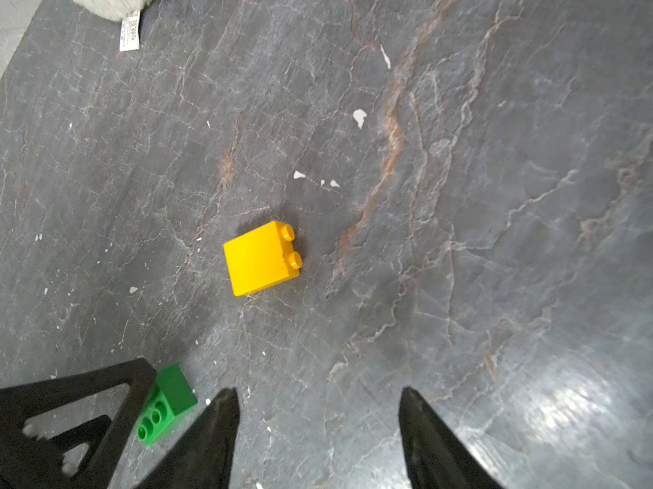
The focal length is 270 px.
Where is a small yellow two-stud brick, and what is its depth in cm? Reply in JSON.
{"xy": [264, 262], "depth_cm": 15.9}
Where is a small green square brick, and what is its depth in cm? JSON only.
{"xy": [171, 401], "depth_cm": 17.6}
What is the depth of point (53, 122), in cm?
27.6
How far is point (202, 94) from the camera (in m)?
0.20
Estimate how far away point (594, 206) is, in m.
0.12
